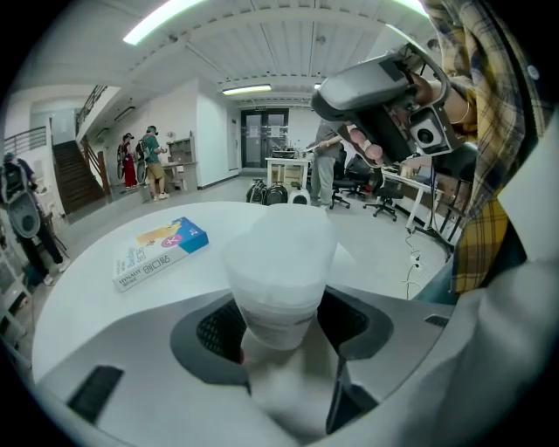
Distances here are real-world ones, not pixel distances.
If I drew a straight line from the spot at pixel (175, 170) to the spot at pixel (240, 114), how long would it be? Reply in plain English.
=> The segment joining the spot at pixel (175, 170) and the spot at pixel (240, 114) has a length of 11.2 feet.
If I drew a straight line from the spot at pixel (186, 174) to the spot at pixel (268, 189), how long would it be? Reply in plain English.
=> The segment joining the spot at pixel (186, 174) and the spot at pixel (268, 189) has a length of 7.3 feet.
If I drew a straight line from the spot at pixel (317, 182) to the spot at pixel (175, 239), how long would it be? Reply in plain English.
=> The segment joining the spot at pixel (317, 182) and the spot at pixel (175, 239) has a length of 7.1 feet.
Estimate the camera's range to the spot at pixel (175, 239). Reply in plain English.
=> From where the picture was taken, the spot at pixel (175, 239) is about 0.5 feet away.
